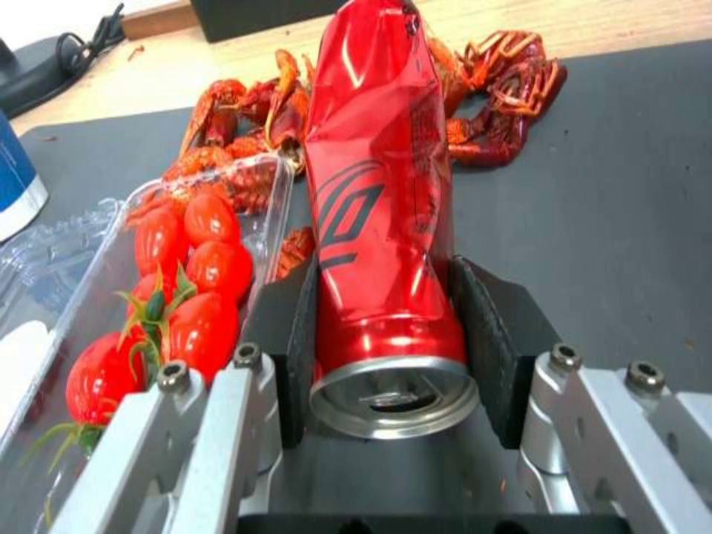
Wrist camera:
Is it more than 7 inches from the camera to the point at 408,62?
No.

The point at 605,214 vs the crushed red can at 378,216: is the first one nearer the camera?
No.

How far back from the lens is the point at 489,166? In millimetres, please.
209 millimetres.

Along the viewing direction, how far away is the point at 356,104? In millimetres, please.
129 millimetres.

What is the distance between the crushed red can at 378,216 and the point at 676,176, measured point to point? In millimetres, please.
161 millimetres.

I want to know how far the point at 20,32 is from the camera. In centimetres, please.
58.8 centimetres.

